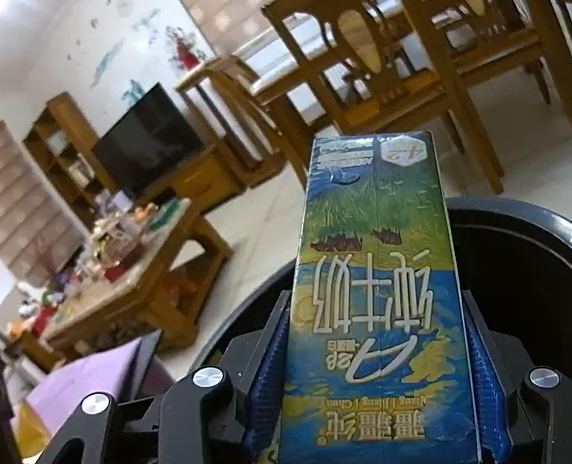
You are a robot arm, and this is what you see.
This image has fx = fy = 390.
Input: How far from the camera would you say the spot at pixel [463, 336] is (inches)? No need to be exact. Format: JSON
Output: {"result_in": 4}
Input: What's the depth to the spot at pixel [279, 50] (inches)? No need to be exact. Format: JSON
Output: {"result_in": 125}
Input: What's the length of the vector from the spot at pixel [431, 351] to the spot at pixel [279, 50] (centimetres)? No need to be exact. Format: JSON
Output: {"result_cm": 349}
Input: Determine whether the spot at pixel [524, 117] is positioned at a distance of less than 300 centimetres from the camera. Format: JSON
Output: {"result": true}
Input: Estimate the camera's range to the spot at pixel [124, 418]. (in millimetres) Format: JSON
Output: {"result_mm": 75}
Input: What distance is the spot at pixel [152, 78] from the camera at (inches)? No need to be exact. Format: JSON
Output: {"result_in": 140}
